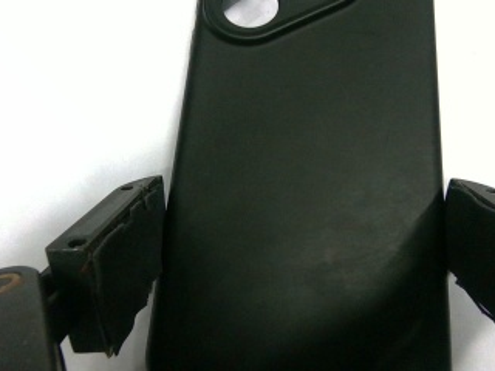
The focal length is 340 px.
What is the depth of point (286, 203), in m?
0.084
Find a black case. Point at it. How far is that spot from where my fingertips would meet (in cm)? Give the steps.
Where the fingertips would meet: pixel (303, 205), depth ≈ 11.2 cm
Black case: pixel (302, 286), depth ≈ 7.9 cm
Forward = object depth - fingertip depth = 7.9 - 11.2 = -3.3 cm
Right of the fingertips ≈ -0.3 cm
Down from the fingertips ≈ 1.7 cm
Straight-line distance = √(forward² + right² + down²) = √((-3.3)² + (-0.3)² + 1.7²) = 3.7 cm
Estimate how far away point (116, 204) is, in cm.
7.8
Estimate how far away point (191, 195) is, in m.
0.086
